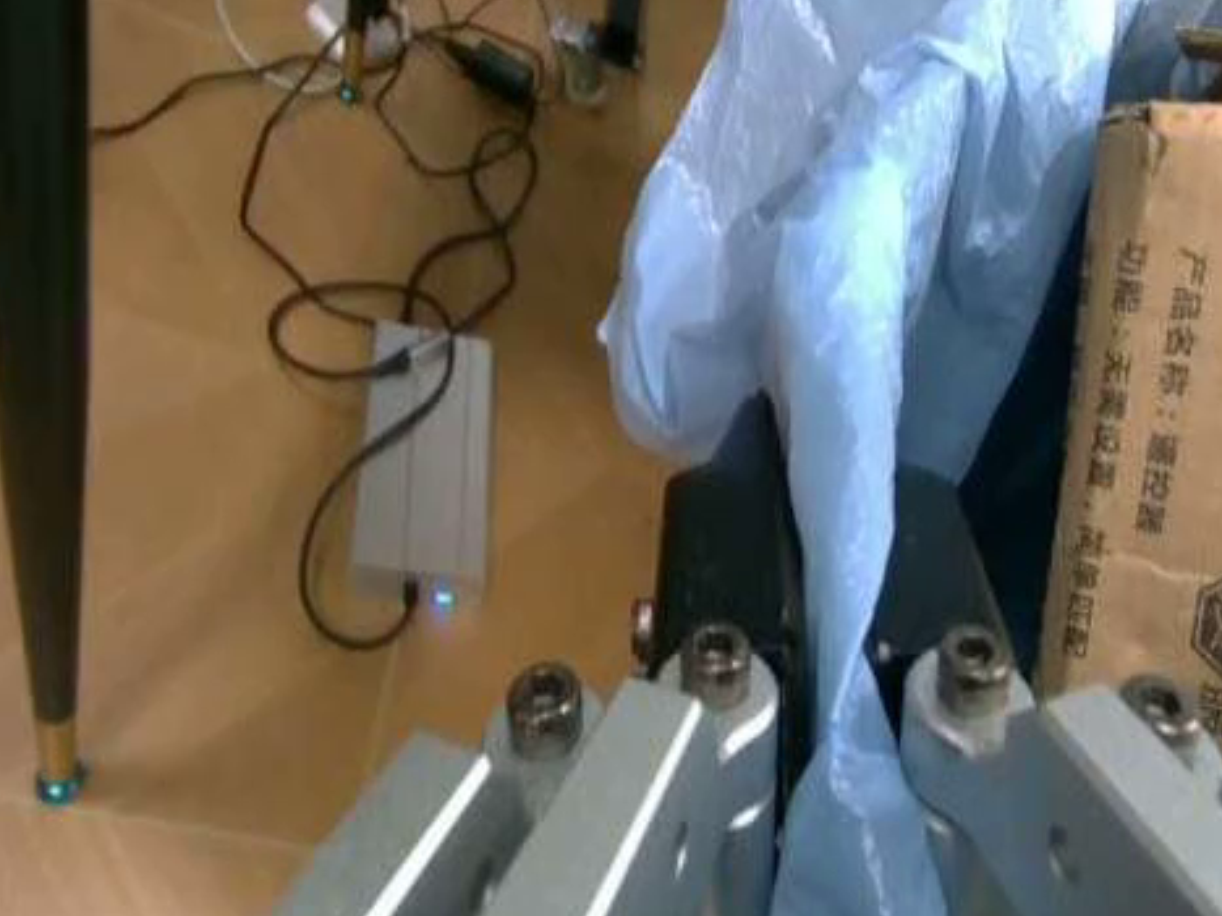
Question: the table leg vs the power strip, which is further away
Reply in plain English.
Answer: Of the table leg and the power strip, the one sitting further away is the power strip.

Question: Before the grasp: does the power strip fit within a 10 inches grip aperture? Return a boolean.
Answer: true

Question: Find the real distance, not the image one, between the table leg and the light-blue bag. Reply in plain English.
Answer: The vector from the table leg to the light-blue bag has a length of 19.4 inches.

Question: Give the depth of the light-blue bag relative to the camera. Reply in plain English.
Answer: The light-blue bag sits 4.1 inches from the camera.

